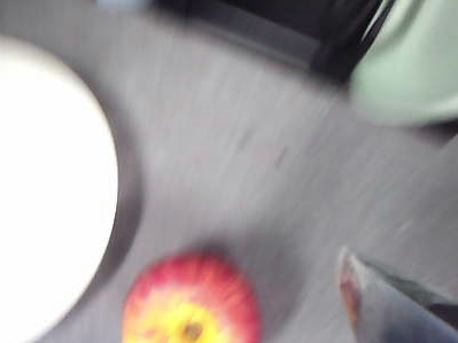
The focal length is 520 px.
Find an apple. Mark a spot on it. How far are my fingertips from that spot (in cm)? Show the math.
Where the fingertips would meet: pixel (163, 262), depth: about 13.4 cm
Apple: pixel (192, 329), depth: about 24.1 cm
Ahead = object depth - fingertip depth = 24.1 - 13.4 = 10.7 cm
Right of the fingertips: about 1.3 cm
Down from the fingertips: about 5.2 cm
Total distance = sqrt(ahead^2 + right^2 + down^2) = sqrt(10.7^2 + 1.3^2 + 5.2^2) = 12.0 cm
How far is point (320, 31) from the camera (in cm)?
33.0
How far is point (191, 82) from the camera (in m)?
0.345
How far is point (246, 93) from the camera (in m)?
0.338
